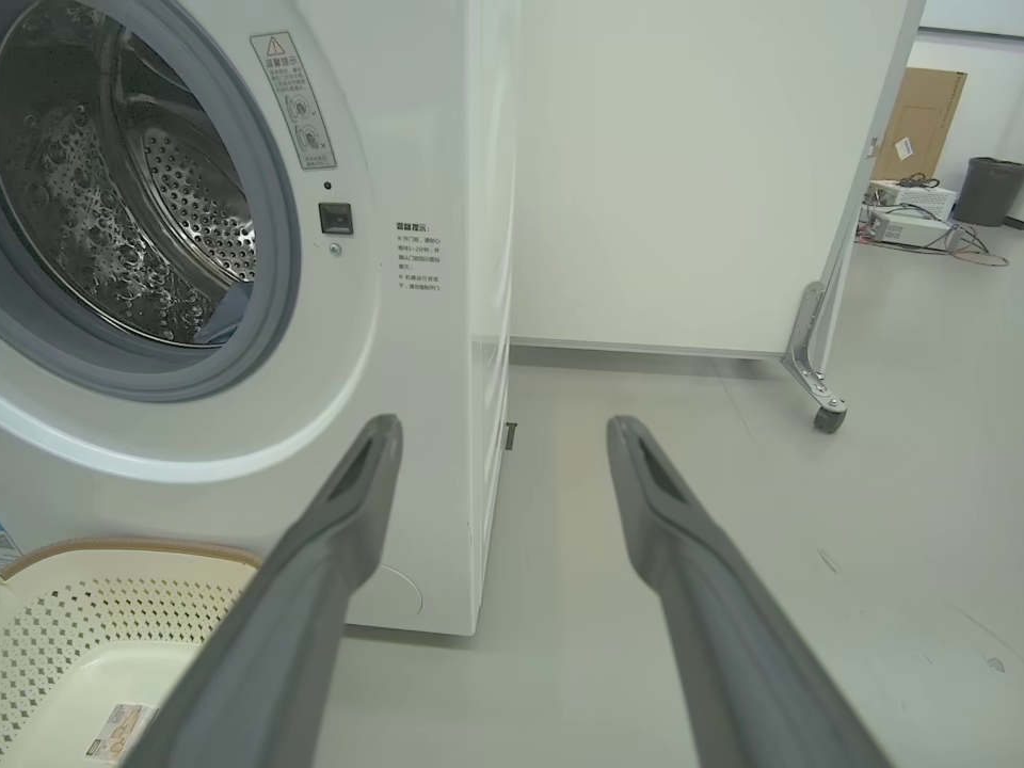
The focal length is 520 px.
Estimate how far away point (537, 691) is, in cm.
55.3
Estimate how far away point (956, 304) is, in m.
1.594
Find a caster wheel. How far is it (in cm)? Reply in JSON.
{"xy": [828, 419], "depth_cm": 95.5}
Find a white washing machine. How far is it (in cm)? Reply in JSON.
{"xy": [182, 185], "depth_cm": 57.6}
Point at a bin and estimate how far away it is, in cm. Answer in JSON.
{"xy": [993, 182], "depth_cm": 290.9}
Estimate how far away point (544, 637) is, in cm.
60.6
